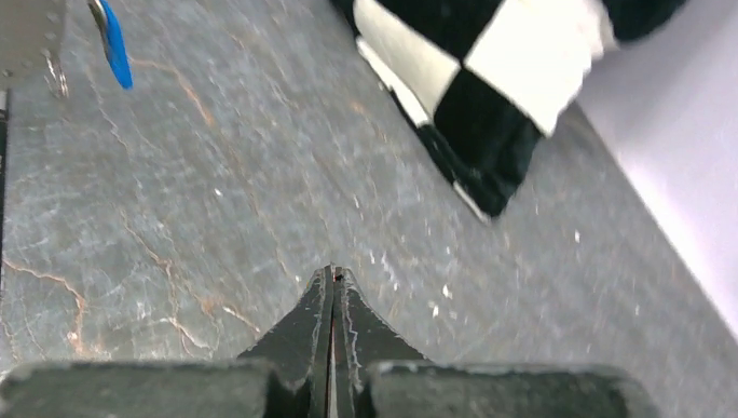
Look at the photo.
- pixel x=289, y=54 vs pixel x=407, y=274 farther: pixel x=289, y=54
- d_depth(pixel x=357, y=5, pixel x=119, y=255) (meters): 0.202
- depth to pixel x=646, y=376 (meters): 0.468
